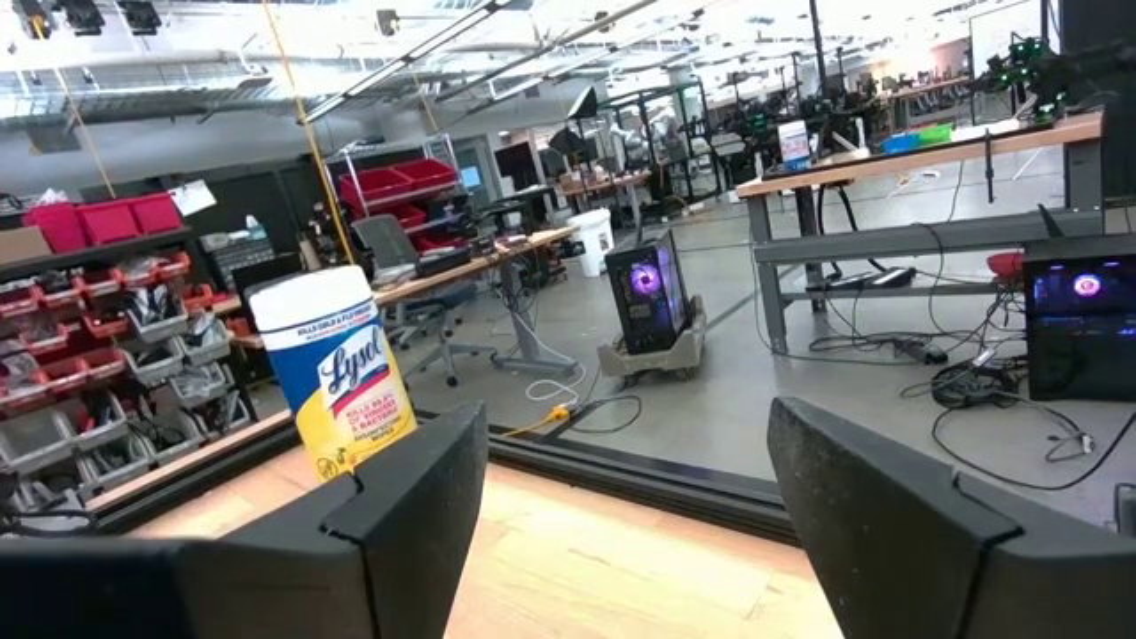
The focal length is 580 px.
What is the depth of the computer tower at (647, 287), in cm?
259.6
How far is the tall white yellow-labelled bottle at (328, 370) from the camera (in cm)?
50.0
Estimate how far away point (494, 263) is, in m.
2.664
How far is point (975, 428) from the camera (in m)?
1.759
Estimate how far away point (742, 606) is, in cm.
31.4
